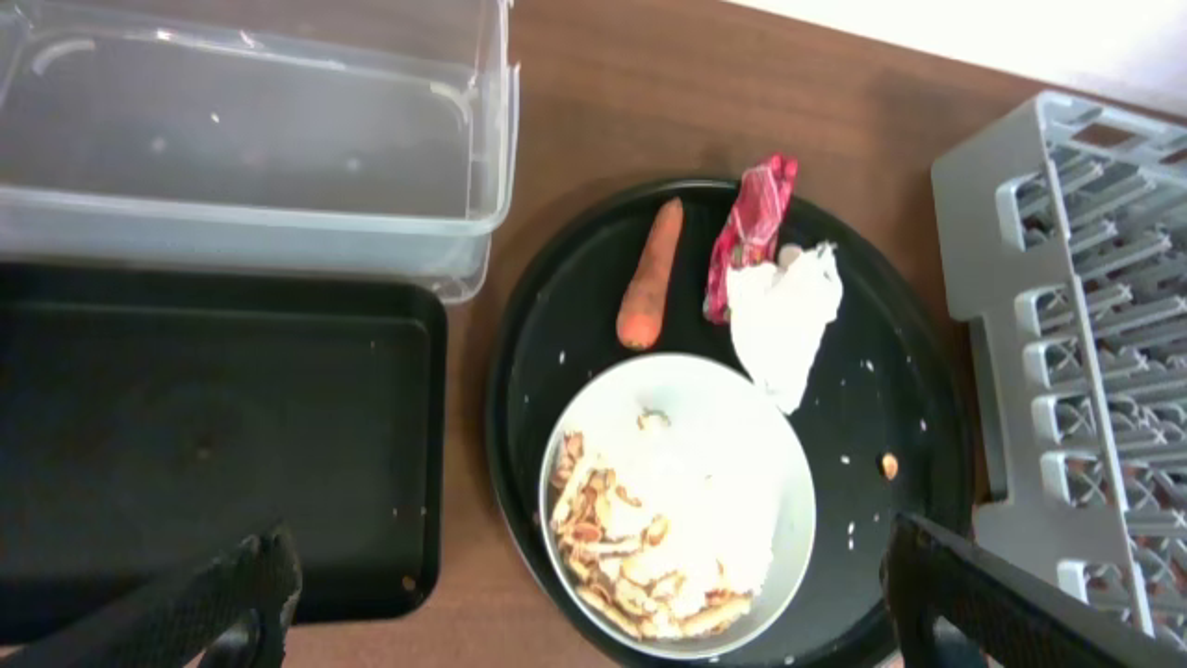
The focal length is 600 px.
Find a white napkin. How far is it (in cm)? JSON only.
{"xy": [785, 297], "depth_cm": 45.4}
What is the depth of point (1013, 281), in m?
0.461
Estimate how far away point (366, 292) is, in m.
0.376
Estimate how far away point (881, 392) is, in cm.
46.7
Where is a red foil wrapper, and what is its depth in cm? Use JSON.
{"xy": [748, 240], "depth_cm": 45.3}
